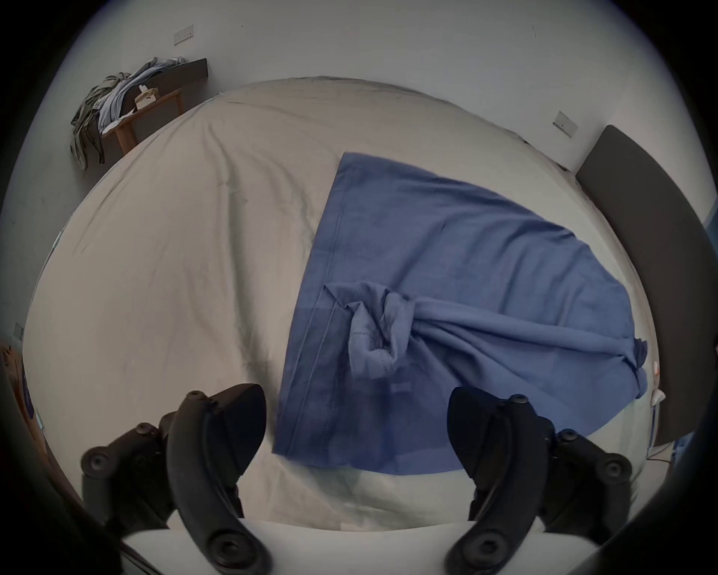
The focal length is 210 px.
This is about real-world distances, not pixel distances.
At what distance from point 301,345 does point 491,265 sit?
20.2 centimetres

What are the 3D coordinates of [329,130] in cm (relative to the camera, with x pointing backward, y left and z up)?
(-31.6, 5.5, 28.9)

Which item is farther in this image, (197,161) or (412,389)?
(197,161)

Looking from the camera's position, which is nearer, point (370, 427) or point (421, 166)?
point (370, 427)

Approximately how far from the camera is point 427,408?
0.129 meters

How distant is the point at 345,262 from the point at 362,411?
0.375 ft

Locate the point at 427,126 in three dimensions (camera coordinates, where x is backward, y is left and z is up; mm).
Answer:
(-412, -169, 404)

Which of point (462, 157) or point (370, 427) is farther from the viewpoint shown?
point (462, 157)

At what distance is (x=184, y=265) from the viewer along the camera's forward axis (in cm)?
15.4

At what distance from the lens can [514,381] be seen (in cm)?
14.3

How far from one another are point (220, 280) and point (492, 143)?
75.4 centimetres

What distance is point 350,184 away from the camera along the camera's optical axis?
0.232m

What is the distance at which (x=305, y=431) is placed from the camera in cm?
11.1

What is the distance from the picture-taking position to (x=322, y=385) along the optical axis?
0.127 metres

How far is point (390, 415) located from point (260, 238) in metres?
0.178

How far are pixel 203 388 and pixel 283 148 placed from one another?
0.323m

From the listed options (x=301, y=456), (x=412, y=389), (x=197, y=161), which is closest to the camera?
(x=301, y=456)

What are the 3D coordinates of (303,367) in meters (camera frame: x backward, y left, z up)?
(-0.130, 0.036, -0.051)

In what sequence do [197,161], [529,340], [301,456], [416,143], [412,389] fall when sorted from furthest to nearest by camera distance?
1. [416,143]
2. [197,161]
3. [529,340]
4. [412,389]
5. [301,456]

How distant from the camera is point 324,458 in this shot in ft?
0.341

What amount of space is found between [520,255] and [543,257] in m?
0.055

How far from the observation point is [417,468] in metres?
0.107

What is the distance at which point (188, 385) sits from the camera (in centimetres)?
10.9
